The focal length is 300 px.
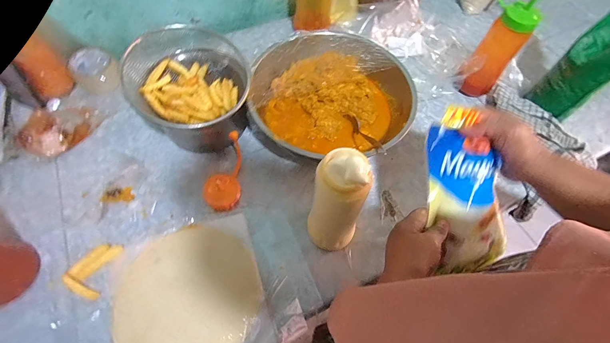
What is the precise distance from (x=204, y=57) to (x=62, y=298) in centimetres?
42.7

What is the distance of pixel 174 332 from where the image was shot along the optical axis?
0.396 metres

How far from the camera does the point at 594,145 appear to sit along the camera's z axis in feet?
1.987

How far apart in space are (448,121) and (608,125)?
19.38 inches

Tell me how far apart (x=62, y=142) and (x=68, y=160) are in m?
0.033

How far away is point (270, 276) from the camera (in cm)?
44.9

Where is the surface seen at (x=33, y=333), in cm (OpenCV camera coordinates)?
(-35.9, 21.4, 39.5)

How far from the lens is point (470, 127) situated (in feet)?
1.284

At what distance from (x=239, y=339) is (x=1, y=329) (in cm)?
31.3

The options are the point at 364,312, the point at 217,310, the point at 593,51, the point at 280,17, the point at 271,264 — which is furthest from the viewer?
the point at 280,17

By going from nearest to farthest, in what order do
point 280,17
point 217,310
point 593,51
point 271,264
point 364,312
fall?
point 364,312, point 217,310, point 271,264, point 593,51, point 280,17

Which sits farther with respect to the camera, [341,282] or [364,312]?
[341,282]

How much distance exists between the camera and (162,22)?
0.631 m

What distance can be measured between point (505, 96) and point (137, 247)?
0.743 m

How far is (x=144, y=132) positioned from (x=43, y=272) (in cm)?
26.4

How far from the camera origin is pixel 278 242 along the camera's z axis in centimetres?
47.9

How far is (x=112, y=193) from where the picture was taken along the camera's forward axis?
1.619ft

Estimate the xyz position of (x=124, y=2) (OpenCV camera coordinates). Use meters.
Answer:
(-0.346, -0.324, 0.572)

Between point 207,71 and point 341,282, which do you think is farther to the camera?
point 207,71

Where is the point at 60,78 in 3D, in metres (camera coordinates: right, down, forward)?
(-0.460, -0.175, 0.561)

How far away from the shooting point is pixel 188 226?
47.8cm

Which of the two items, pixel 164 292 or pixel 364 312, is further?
pixel 164 292

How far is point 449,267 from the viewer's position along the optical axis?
40.9 centimetres
